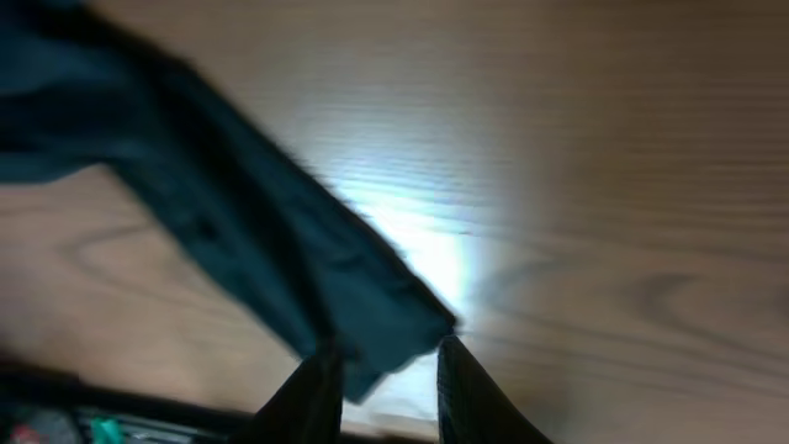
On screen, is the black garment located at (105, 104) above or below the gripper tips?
Above

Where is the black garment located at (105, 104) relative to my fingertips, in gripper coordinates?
174 mm to the left / 35 mm up / 175 mm forward

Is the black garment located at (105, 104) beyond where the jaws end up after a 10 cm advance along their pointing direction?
Yes

